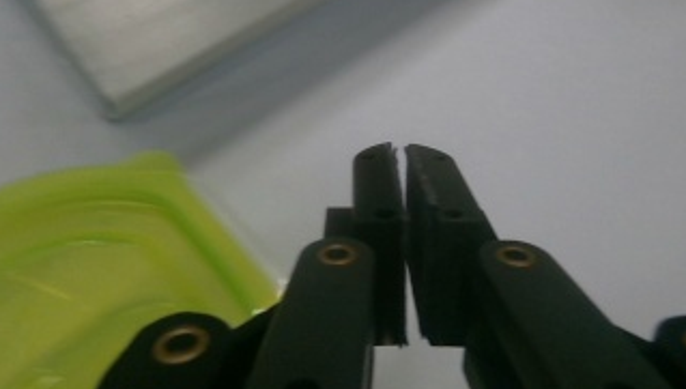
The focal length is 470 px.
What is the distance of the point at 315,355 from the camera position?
0.057 metres

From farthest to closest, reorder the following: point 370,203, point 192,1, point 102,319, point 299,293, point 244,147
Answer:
point 192,1 → point 244,147 → point 102,319 → point 370,203 → point 299,293

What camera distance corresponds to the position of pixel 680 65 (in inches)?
8.75

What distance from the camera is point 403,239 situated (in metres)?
0.085

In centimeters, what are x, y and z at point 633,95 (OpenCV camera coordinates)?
(13.8, -4.7, 21.3)

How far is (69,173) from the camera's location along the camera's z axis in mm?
196

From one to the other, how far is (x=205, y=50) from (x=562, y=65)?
169 millimetres

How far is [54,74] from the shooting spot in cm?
22.3

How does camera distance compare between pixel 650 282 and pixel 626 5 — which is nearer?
pixel 650 282

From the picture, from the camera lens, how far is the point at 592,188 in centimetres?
19.1

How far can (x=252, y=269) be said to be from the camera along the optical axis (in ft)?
0.572

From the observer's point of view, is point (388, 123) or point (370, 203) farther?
point (388, 123)

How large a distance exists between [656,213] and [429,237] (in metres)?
0.152

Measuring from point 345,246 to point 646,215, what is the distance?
162 mm

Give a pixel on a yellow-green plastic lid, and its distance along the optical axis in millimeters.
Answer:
[63,282], 174 millimeters

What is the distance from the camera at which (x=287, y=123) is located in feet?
0.680

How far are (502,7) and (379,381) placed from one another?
19.8 cm

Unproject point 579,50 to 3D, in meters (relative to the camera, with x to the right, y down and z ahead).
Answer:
(0.119, -0.073, 0.227)
